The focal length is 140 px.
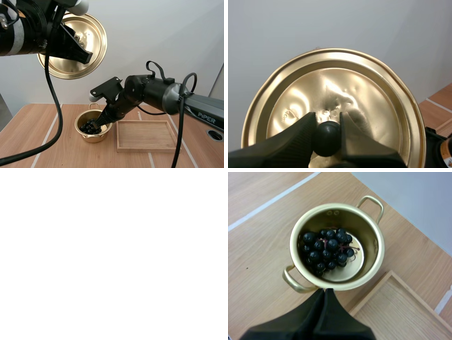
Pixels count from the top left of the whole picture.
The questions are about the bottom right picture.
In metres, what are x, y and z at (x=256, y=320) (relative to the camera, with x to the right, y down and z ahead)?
(-0.157, 0.118, 0.250)

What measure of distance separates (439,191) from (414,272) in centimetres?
27.2

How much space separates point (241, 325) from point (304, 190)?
1.087 ft

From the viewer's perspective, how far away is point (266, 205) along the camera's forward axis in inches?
13.05

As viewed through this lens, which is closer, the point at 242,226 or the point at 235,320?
the point at 235,320

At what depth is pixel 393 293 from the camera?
27.9cm

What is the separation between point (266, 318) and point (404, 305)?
27.1cm

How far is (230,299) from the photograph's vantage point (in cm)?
25.8

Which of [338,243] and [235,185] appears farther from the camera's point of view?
[235,185]

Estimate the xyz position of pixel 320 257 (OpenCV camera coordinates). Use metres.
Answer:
(-0.037, 0.000, 0.245)

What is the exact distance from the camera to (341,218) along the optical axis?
0.28m

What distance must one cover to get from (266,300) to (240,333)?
6.6 centimetres

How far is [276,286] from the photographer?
0.896ft

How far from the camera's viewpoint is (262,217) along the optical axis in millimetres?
321

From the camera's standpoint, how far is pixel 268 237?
30.5 centimetres

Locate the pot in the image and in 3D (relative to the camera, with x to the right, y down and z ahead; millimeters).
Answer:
(375, 267), at (57, 16, 227)

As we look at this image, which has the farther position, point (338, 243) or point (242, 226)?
point (242, 226)

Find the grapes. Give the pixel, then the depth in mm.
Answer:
(326,250), 242 mm

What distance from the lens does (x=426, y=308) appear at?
10.20 inches
